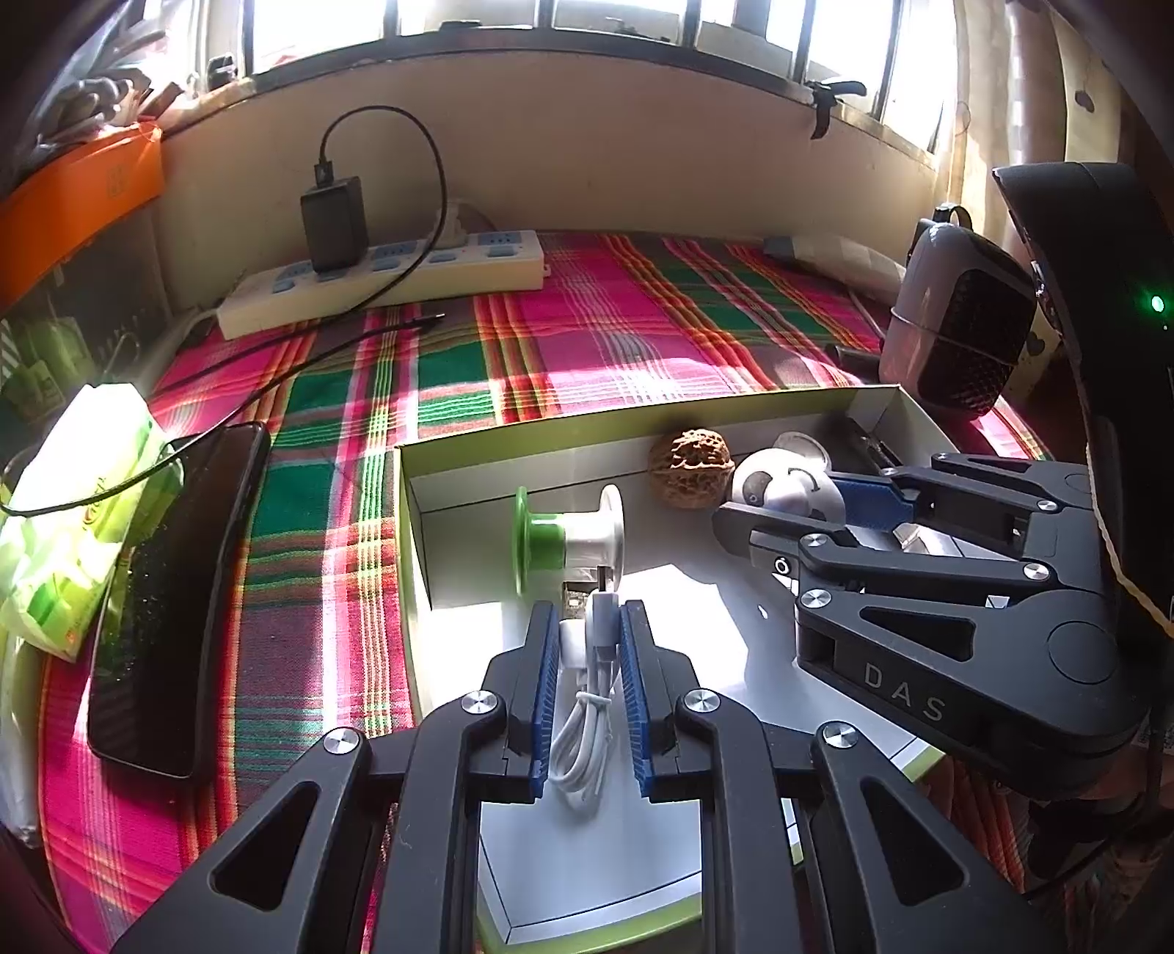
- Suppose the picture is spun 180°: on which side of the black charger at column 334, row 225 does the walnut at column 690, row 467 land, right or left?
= left
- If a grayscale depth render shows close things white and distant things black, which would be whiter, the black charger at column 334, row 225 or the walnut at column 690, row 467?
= the walnut
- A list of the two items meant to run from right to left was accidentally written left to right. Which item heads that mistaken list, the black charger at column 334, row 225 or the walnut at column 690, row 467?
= the black charger
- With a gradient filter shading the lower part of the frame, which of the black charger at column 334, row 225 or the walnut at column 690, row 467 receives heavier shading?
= the walnut
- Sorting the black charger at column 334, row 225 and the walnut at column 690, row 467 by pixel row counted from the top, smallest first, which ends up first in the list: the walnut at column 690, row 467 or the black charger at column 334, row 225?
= the black charger
